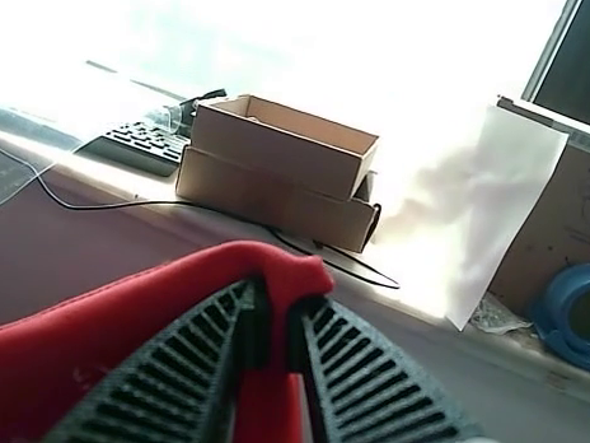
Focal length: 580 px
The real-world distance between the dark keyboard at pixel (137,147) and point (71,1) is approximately 0.387 metres.
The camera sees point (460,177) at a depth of 0.649 metres.
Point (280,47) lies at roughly 0.881 metres from the camera.
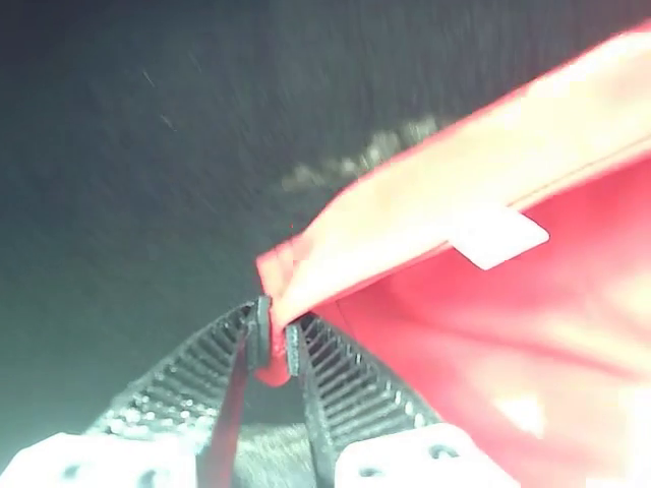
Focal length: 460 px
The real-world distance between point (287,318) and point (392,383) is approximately 0.040 metres.
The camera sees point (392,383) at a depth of 0.094 metres.
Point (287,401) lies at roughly 0.180 metres from the camera.
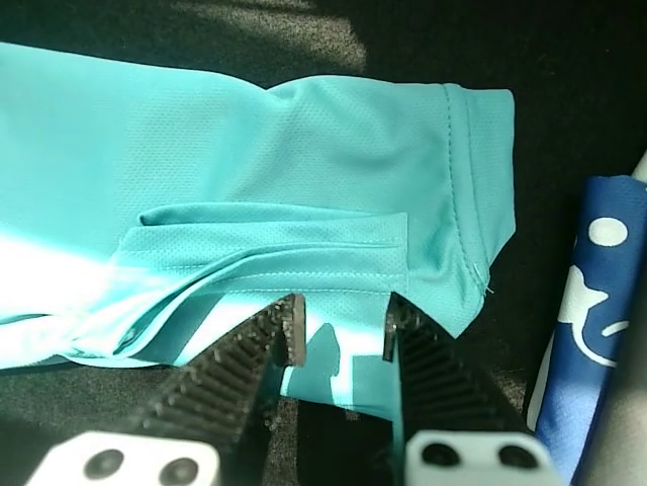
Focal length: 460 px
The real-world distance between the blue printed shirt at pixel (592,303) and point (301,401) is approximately 0.128 metres.
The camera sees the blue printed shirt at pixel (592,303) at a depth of 0.164 metres.
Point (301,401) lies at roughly 0.213 metres from the camera.
